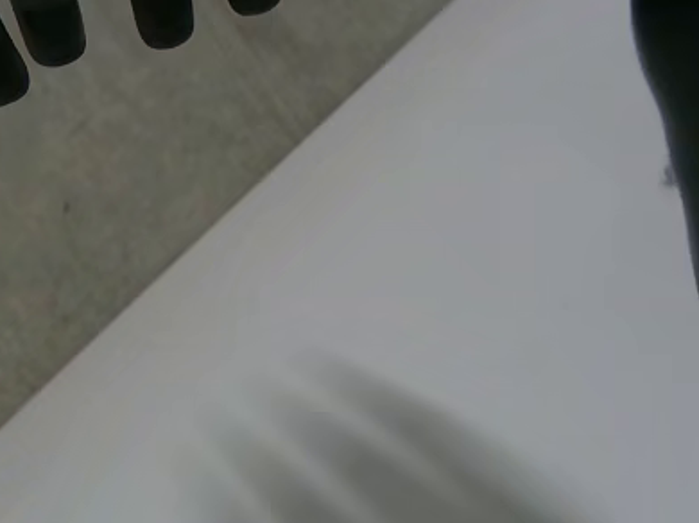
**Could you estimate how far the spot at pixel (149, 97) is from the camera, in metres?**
Roughly 0.595 m.

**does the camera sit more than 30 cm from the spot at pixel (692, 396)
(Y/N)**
N

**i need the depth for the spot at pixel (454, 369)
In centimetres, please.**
Roughly 29.4 cm from the viewpoint.

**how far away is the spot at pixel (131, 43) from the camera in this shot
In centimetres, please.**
About 58.2 cm from the camera.

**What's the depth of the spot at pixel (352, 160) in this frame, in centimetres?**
Depth: 55.2 cm.

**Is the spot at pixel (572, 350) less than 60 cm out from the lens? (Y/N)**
Y

